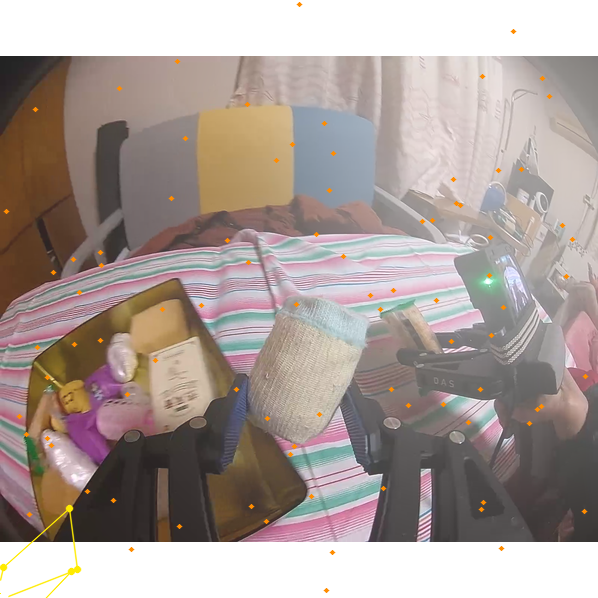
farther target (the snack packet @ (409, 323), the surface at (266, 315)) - the surface at (266, 315)
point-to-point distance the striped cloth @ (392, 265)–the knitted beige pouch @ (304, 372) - 0.373 meters
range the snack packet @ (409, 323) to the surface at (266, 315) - 0.176 meters
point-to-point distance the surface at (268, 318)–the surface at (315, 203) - 0.565 meters
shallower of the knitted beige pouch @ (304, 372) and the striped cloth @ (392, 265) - the knitted beige pouch
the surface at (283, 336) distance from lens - 0.104 meters
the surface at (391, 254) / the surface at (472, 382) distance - 0.361 meters
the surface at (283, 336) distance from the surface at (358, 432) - 0.053 meters
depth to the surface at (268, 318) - 0.288 meters
